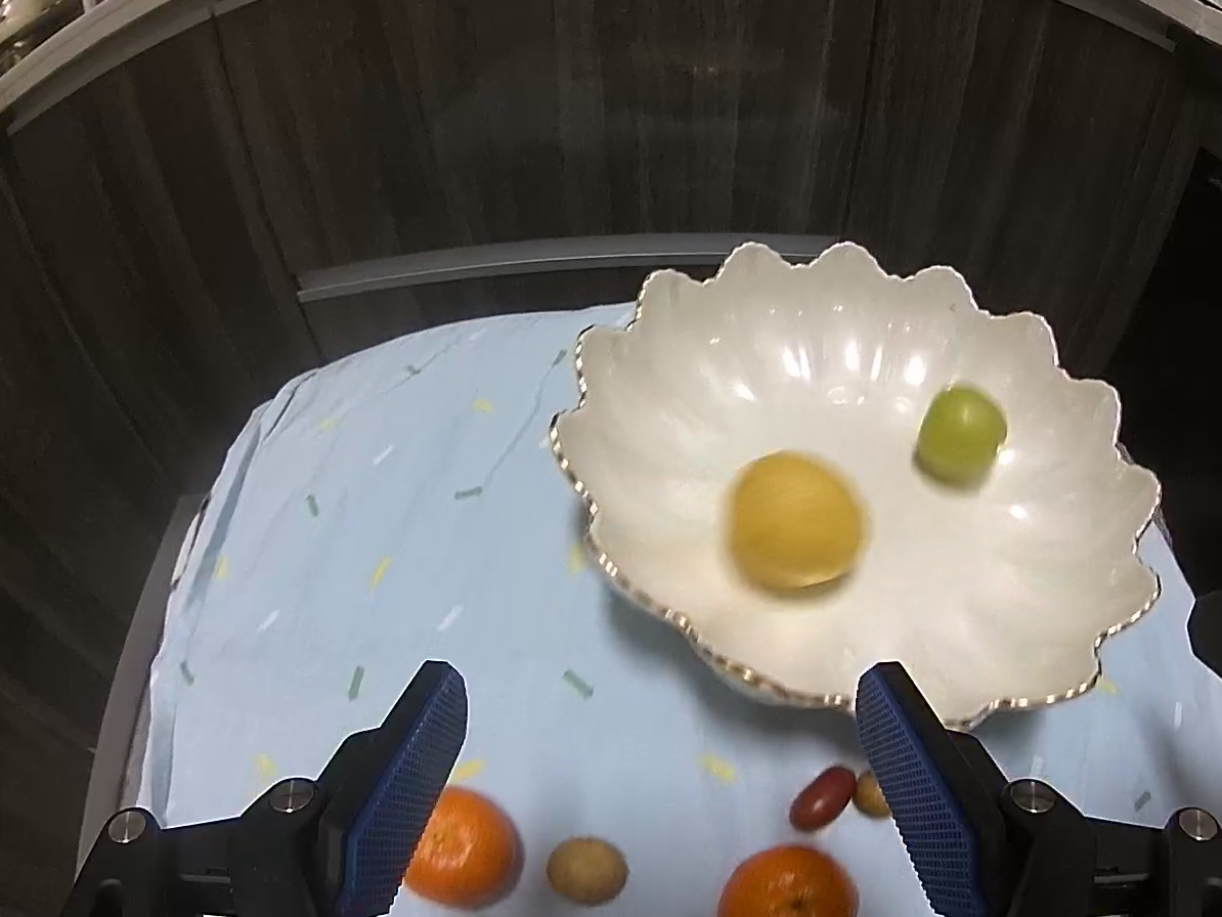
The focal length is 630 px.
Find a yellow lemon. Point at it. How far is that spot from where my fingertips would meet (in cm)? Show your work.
Where the fingertips would meet: at (659, 670), depth ≈ 13.1 cm
Yellow lemon: at (796, 514), depth ≈ 23.8 cm
Ahead = object depth - fingertip depth = 23.8 - 13.1 = 10.7 cm
Right of the fingertips ≈ 5.3 cm
Down from the fingertips ≈ -3.2 cm
Straight-line distance = √(ahead² + right² + down²) = √(10.7² + 5.3² + (-3.2)²) = 12.4 cm
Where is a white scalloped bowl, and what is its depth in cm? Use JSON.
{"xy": [1001, 587], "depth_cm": 26.8}
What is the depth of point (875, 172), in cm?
52.1
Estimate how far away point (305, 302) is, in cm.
58.5
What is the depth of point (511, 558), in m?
0.289
